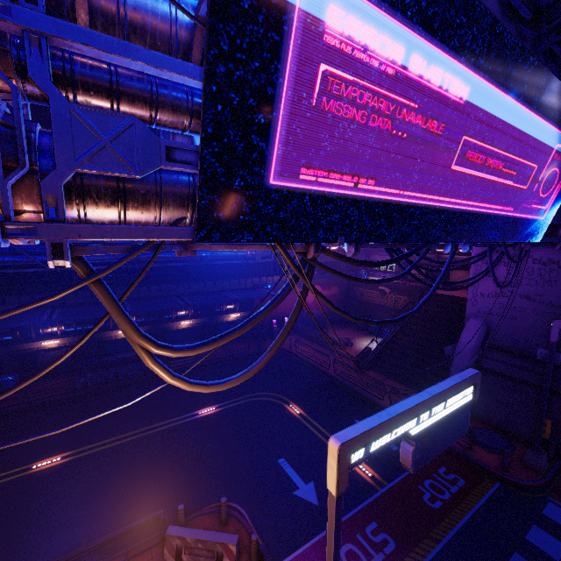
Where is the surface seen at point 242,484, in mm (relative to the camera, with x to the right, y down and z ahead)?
(-1725, 9218, 12688)

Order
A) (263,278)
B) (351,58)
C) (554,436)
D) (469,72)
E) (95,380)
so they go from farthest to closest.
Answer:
(263,278)
(95,380)
(554,436)
(469,72)
(351,58)

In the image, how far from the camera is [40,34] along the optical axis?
2.99 metres

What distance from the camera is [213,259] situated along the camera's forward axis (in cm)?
2636

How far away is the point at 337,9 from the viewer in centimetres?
370

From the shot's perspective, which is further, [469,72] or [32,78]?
[469,72]

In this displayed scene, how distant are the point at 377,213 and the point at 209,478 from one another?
1383 cm

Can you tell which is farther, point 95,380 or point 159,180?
point 95,380

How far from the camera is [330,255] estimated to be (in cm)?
602

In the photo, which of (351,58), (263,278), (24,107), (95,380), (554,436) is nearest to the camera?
(351,58)

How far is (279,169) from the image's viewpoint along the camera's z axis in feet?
13.9

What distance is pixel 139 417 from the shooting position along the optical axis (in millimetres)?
17375

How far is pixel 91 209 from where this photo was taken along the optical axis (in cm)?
390

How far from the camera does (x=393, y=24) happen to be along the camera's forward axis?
13.8 ft

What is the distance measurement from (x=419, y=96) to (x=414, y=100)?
5.4 inches

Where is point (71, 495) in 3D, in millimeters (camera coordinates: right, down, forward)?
(-8996, 9260, 12070)

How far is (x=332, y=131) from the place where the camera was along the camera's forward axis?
444cm

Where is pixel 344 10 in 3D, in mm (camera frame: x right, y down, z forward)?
(863, -3621, 3756)

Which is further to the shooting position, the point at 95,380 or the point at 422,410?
the point at 95,380

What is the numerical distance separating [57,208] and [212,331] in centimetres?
2678

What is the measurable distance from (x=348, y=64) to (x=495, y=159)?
18.1 ft

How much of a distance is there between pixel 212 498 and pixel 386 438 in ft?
33.3

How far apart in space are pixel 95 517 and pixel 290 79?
1604cm
